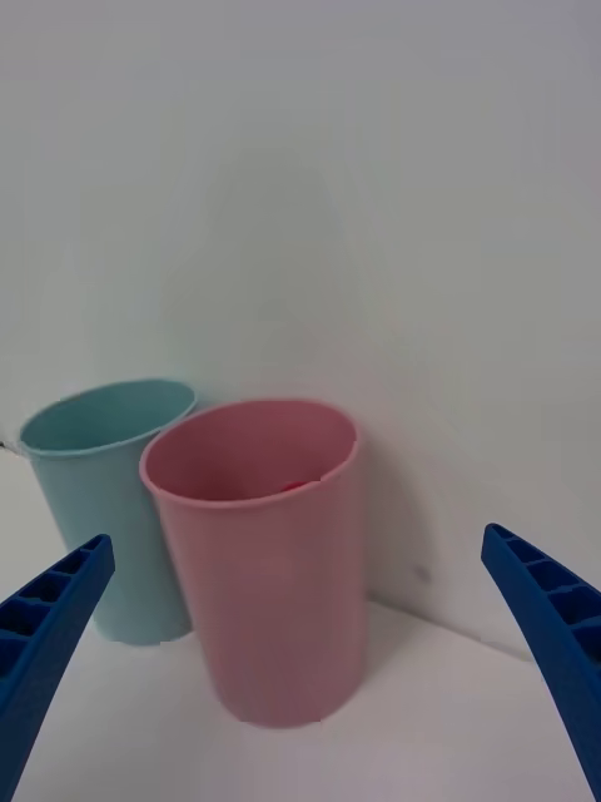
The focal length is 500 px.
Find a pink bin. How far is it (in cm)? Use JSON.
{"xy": [263, 577], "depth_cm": 32.7}
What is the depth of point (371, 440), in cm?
43.5
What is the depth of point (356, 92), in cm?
33.1
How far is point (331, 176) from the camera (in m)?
0.362
